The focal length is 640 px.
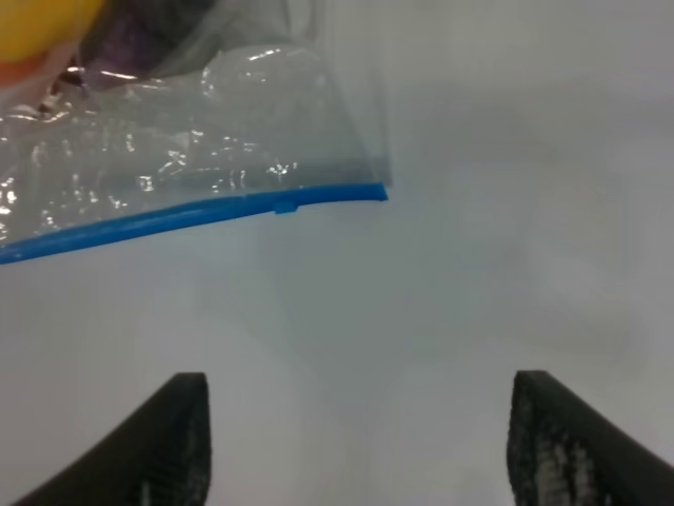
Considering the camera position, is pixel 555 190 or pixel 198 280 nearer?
pixel 555 190

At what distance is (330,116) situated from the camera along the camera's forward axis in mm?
300

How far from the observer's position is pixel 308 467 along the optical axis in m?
0.306

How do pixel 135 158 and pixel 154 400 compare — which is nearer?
pixel 154 400

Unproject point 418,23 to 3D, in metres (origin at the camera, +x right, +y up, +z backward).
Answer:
(0.034, 0.099, -0.278)

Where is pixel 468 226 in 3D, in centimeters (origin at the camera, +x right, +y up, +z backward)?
(5.4, 1.2, -26.7)

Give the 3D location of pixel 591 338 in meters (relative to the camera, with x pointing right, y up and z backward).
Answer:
(0.095, -0.032, -0.244)

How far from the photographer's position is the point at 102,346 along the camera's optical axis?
379 mm

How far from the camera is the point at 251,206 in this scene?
0.316 meters

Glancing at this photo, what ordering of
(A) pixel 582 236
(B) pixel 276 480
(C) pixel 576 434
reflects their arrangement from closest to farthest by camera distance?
(C) pixel 576 434 → (A) pixel 582 236 → (B) pixel 276 480

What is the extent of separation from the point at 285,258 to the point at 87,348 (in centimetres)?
15.1

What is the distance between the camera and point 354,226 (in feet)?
0.965

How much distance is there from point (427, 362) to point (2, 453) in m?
0.313

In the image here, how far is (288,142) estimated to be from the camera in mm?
310

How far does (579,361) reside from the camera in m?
0.246

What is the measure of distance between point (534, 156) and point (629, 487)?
0.630ft

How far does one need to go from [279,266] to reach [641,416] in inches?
6.74

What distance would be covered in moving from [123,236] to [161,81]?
89mm

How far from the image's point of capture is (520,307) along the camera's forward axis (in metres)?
0.257

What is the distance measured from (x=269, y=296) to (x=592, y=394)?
156mm

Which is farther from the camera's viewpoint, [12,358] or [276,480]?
[12,358]

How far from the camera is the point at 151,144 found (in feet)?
1.128

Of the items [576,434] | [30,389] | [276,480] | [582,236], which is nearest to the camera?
[576,434]
